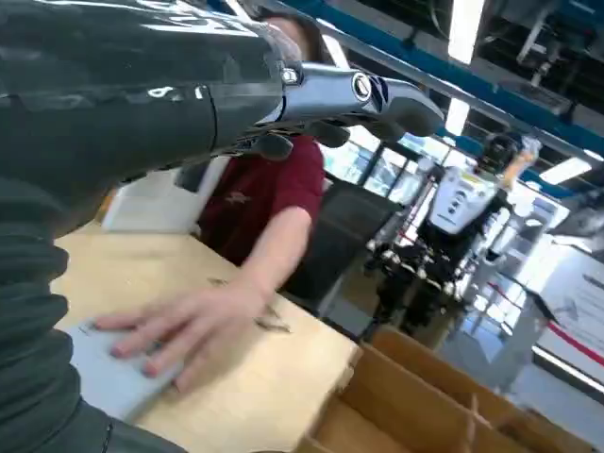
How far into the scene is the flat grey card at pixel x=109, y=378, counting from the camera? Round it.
Approximately 30 centimeters.
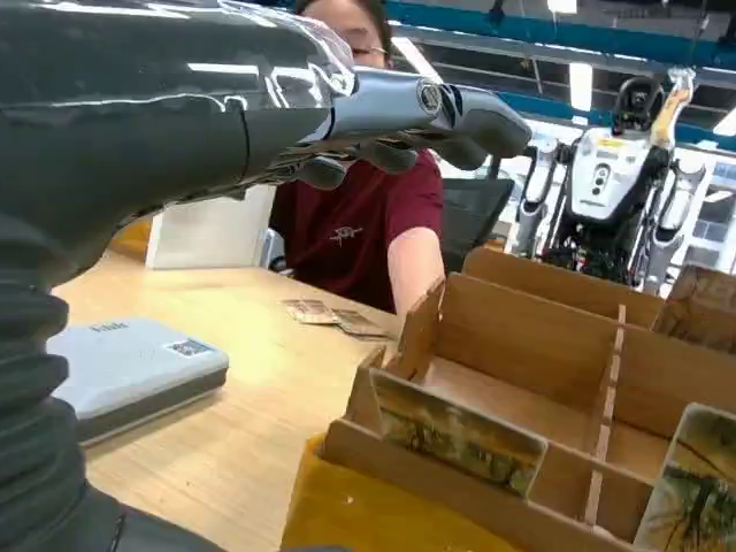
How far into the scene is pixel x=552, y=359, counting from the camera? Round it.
Approximately 26 centimeters.
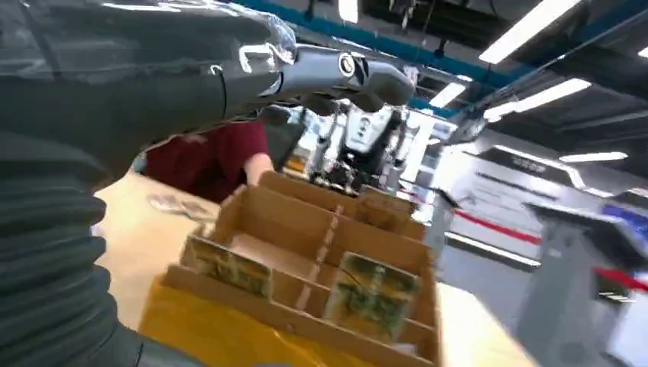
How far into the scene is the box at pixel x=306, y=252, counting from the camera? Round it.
Approximately 32 centimeters.
